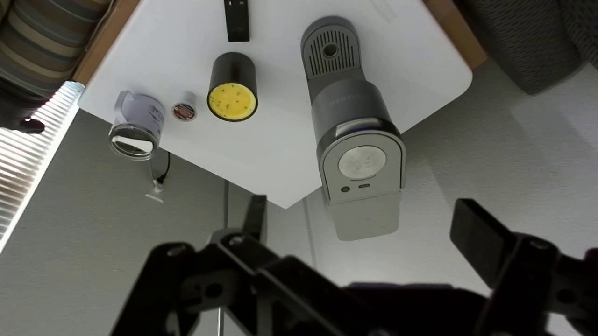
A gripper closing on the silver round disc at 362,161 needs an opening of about 0.061 meters.
